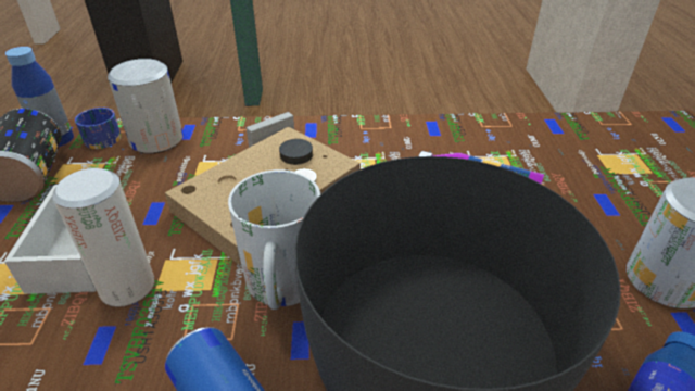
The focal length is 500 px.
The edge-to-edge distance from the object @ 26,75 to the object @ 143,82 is 0.09 m.
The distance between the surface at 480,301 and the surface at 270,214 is 0.23 m.
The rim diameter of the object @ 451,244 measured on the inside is 0.24 m.
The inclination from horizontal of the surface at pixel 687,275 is 90 deg.
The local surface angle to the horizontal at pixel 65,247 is 0 deg.
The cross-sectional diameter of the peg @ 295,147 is 0.04 m.
